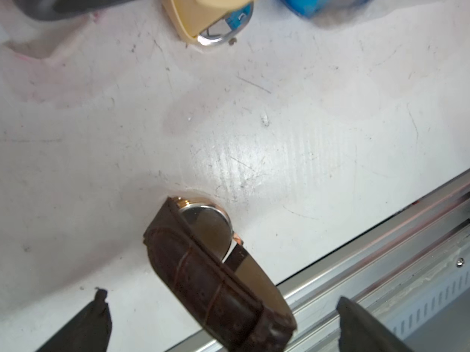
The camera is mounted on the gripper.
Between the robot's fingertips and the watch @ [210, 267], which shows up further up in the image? the watch @ [210, 267]
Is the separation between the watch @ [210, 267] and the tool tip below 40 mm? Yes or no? yes
